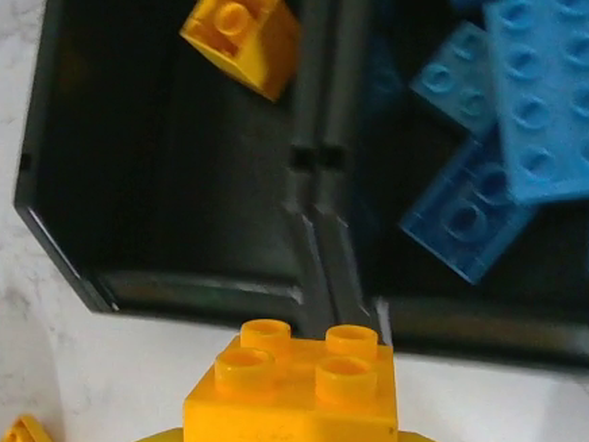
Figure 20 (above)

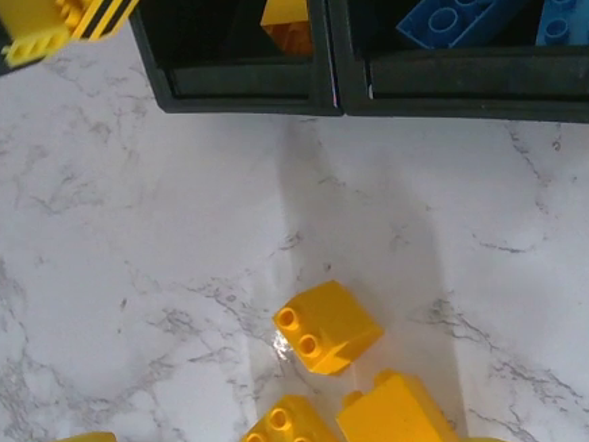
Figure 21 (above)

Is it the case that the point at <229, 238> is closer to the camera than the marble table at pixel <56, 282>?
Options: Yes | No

Yes

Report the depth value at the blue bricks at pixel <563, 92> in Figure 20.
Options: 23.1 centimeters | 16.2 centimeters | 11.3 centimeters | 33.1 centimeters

16.2 centimeters

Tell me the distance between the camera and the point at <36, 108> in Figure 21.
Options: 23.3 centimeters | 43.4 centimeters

43.4 centimeters

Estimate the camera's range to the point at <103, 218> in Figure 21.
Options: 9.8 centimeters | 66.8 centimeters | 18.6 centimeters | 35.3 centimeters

35.3 centimeters

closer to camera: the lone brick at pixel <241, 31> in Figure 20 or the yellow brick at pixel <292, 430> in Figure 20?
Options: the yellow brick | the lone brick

the yellow brick

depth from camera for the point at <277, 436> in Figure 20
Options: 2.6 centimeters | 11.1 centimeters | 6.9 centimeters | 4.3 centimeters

6.9 centimeters

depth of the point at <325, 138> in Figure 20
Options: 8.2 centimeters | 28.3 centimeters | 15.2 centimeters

15.2 centimeters

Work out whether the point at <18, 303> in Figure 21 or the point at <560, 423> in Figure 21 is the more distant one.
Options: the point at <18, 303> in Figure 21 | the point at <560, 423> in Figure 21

the point at <18, 303> in Figure 21

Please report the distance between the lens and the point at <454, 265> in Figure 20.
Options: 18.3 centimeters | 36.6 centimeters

18.3 centimeters

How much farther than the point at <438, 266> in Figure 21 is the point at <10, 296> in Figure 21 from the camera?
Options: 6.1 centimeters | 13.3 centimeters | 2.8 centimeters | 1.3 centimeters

13.3 centimeters

